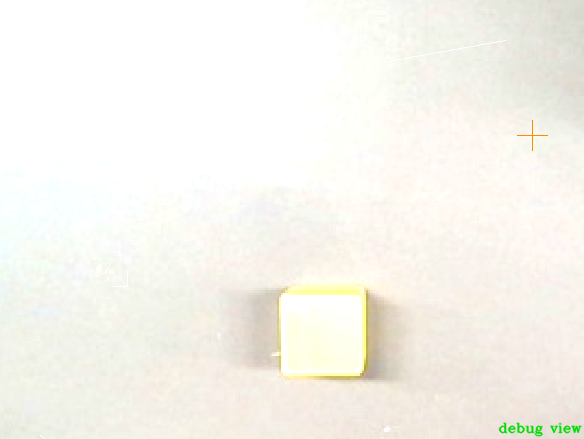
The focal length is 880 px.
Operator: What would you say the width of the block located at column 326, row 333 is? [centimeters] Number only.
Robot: 5.4
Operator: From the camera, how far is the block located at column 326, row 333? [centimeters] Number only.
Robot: 53.6
